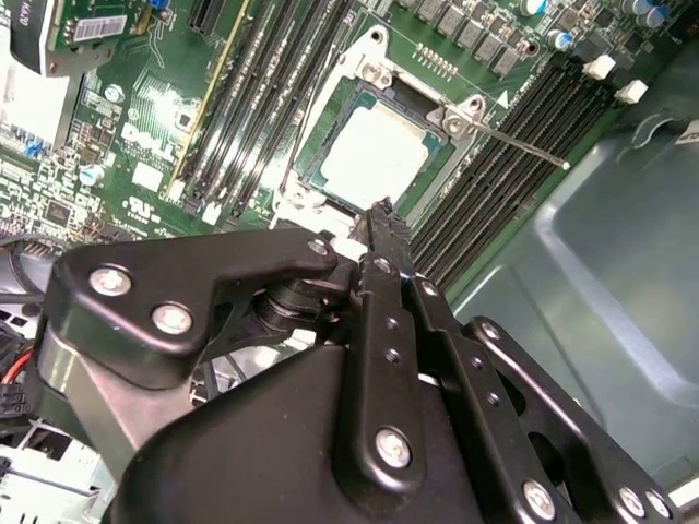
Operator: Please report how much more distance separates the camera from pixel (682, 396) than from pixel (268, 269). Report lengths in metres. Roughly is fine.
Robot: about 0.04 metres
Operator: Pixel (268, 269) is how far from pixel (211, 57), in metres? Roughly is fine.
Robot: about 0.14 metres
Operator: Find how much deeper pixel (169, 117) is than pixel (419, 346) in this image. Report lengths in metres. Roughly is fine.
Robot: about 0.10 metres
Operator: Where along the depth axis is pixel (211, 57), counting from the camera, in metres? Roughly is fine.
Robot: about 0.19 metres
